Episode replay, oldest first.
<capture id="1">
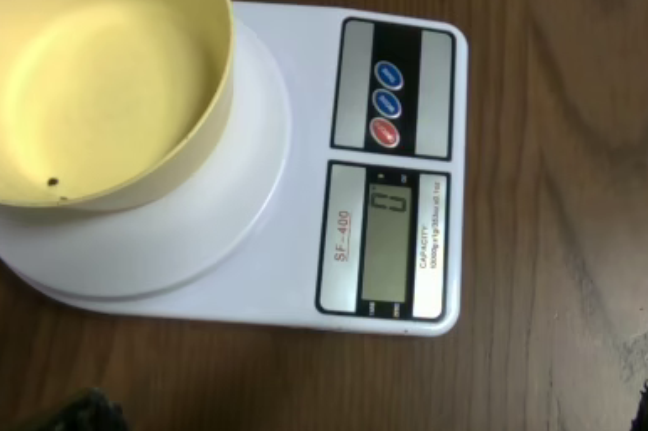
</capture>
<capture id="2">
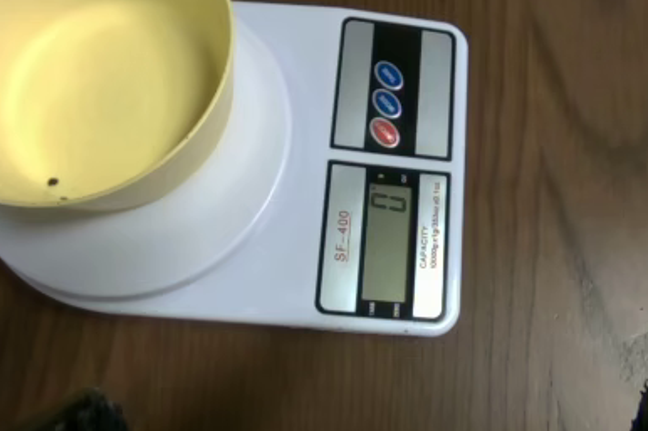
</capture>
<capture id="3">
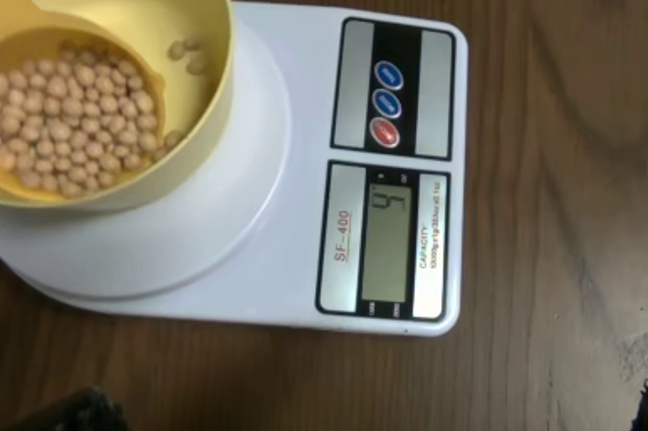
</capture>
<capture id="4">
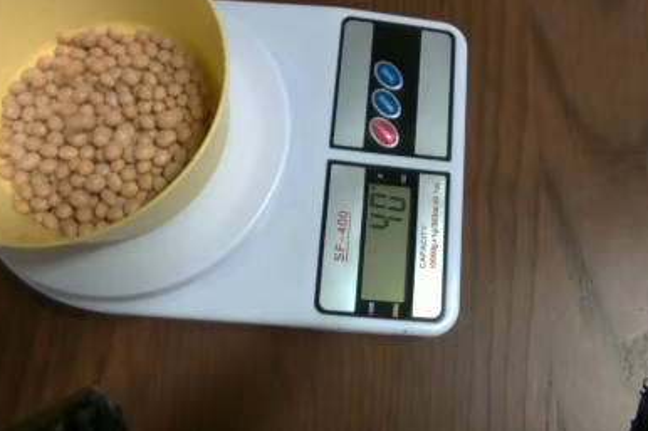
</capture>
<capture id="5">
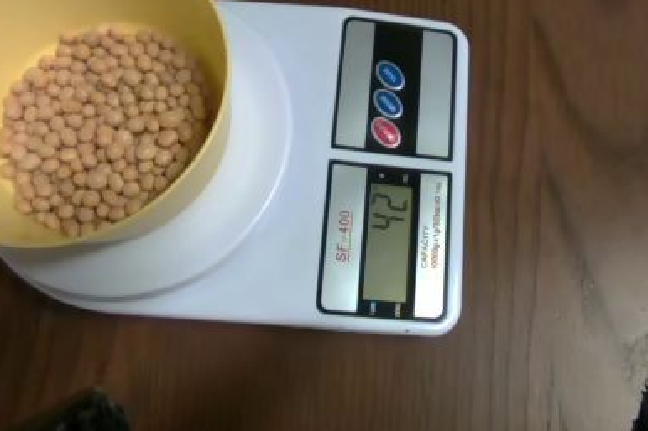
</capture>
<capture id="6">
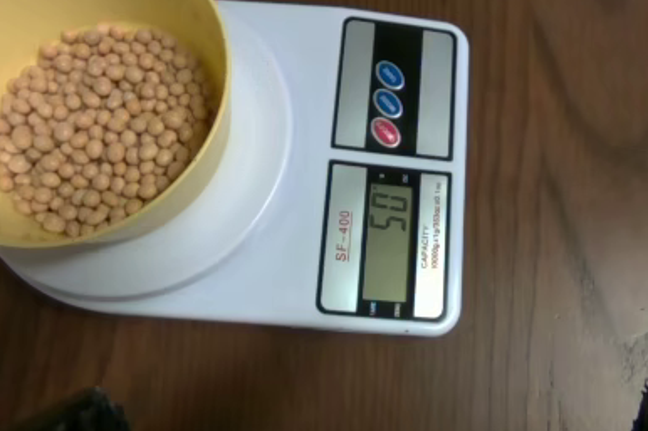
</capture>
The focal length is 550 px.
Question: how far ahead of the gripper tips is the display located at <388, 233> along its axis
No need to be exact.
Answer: Close to 14 cm.

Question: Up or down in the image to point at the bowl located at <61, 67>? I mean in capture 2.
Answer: Go up.

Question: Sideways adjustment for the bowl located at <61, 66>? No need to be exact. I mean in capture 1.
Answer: 13 cm to the left, more or less.

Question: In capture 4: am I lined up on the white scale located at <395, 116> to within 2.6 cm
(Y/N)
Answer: Y

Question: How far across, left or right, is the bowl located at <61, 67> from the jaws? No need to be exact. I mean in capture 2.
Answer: About 13 cm to the left, I think.

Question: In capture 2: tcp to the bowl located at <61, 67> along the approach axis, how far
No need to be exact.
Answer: It's 16 cm.

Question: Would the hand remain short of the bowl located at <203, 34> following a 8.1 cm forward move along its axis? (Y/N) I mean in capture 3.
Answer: Y

